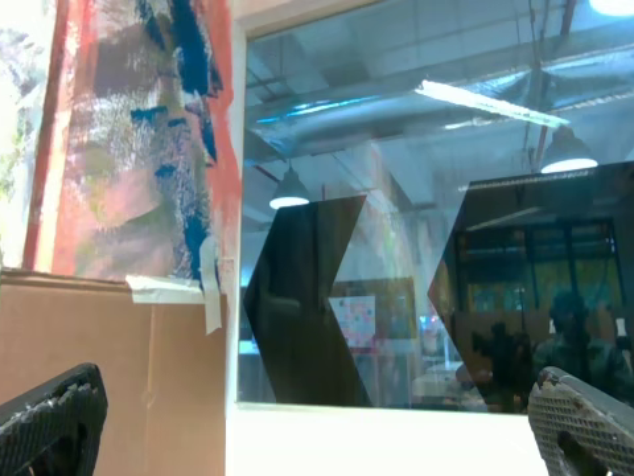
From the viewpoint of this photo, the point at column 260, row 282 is 92.1 centimeters away.
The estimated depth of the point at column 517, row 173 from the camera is 76.4 centimeters.
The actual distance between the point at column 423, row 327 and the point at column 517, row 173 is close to 32.4 centimeters.
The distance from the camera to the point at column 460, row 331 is 76.2 centimeters.
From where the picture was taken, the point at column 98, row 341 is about 59.8 centimeters away.
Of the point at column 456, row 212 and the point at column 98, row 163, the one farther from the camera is the point at column 456, row 212.
